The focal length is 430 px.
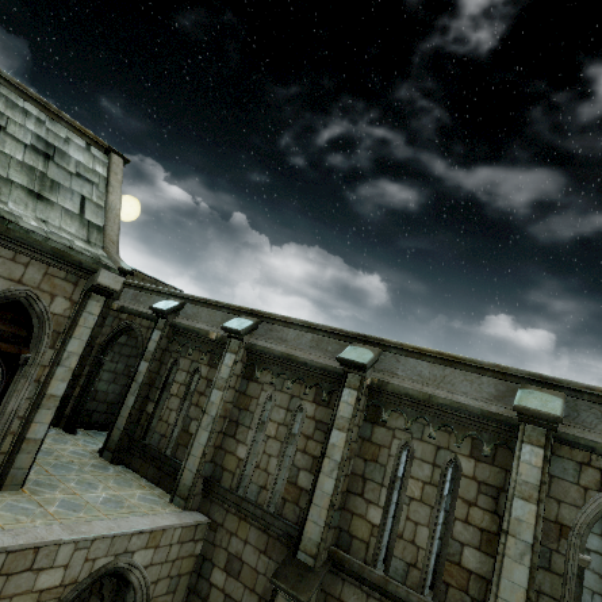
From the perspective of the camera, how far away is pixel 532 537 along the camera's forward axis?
25.5ft

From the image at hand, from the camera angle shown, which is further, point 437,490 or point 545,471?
point 437,490

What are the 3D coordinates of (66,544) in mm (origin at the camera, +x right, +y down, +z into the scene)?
(-4110, 4204, 8203)

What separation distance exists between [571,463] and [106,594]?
930 centimetres

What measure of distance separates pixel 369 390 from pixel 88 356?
1034 centimetres

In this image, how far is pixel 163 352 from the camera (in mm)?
13851

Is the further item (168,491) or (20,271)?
(168,491)

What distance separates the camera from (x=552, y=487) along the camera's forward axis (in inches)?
314

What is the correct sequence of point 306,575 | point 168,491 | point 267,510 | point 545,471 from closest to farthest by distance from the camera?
point 545,471, point 306,575, point 267,510, point 168,491

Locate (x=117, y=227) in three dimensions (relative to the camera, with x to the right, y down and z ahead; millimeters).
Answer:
(-4735, -1923, 11016)

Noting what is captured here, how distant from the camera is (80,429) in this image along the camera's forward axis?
1567cm

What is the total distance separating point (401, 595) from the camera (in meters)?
8.74

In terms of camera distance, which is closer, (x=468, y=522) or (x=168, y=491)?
(x=468, y=522)

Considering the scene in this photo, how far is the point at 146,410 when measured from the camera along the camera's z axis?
13637mm

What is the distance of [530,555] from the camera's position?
304 inches

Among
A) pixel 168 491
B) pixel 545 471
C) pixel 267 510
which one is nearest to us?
pixel 545 471

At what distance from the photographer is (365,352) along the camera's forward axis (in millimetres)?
10194

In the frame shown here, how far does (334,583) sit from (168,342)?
26.0 ft

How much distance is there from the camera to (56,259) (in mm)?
9056

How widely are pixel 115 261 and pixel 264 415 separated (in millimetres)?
5368

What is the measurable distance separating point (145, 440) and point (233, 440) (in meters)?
3.25

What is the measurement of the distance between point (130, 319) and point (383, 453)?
9.59 metres

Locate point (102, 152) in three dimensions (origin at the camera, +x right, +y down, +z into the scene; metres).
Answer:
(-5.54, -4.18, 11.68)
